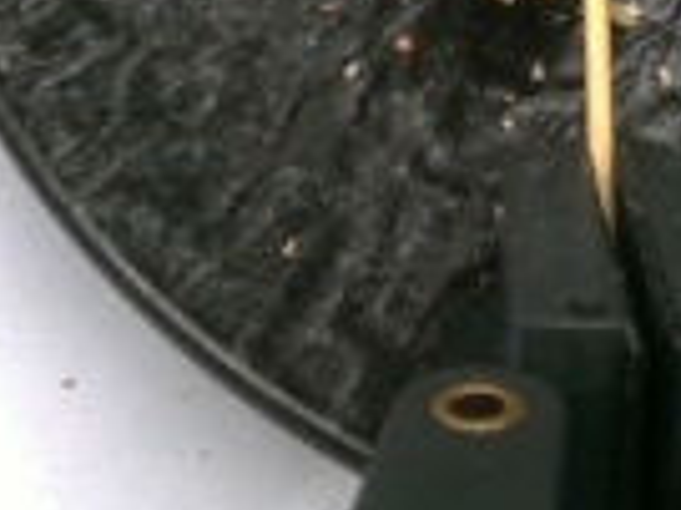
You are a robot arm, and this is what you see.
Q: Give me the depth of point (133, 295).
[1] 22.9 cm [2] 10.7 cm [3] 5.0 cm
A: [2] 10.7 cm
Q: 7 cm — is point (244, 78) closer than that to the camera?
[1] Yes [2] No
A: [2] No
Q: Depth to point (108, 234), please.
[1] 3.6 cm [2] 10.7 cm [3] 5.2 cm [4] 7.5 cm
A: [2] 10.7 cm
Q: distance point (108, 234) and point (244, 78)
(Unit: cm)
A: 2.3 cm.
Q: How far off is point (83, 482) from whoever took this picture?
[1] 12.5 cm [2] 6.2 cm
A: [1] 12.5 cm
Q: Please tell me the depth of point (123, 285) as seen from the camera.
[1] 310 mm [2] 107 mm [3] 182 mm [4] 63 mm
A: [2] 107 mm
